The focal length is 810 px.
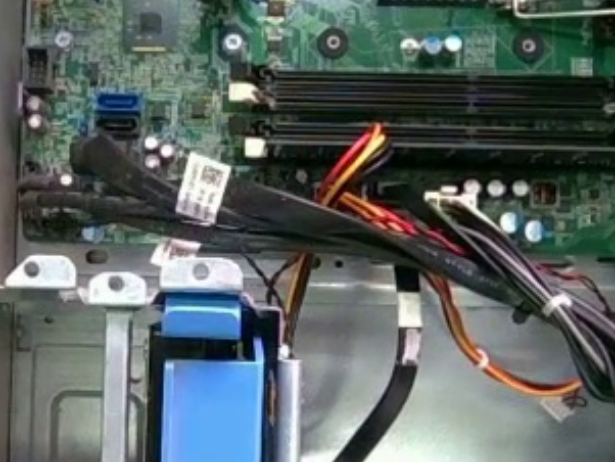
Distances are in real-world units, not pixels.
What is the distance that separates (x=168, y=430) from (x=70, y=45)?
193mm

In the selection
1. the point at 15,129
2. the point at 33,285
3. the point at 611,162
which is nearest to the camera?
the point at 33,285

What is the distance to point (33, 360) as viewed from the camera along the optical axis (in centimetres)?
31.3

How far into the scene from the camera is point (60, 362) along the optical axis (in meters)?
0.314

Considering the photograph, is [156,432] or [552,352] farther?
[552,352]

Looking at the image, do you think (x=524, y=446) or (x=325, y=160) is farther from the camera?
(x=524, y=446)

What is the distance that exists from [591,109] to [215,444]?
0.216 m

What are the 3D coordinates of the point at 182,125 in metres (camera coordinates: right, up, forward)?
(-0.048, 0.041, 0.313)

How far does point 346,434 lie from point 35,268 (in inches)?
7.48

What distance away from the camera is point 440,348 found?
1.095 feet

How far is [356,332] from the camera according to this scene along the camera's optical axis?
1.083 feet

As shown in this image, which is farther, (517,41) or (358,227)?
(517,41)

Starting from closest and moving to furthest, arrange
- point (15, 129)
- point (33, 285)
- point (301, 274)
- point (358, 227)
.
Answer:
point (33, 285) < point (358, 227) < point (301, 274) < point (15, 129)

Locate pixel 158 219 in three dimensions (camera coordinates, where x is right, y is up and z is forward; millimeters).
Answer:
(-47, 4, 252)

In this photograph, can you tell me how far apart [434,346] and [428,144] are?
0.085 meters

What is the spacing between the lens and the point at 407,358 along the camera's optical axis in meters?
0.269

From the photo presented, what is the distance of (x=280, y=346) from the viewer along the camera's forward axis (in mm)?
187

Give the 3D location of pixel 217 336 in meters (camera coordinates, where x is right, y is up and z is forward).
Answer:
(-0.019, -0.022, 0.168)

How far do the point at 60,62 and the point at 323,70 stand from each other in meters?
0.102

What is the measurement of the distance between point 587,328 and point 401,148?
3.45 inches

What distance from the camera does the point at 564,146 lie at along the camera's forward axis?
0.300 metres

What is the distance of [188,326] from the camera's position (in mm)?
166

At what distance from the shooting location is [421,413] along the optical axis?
33.1cm
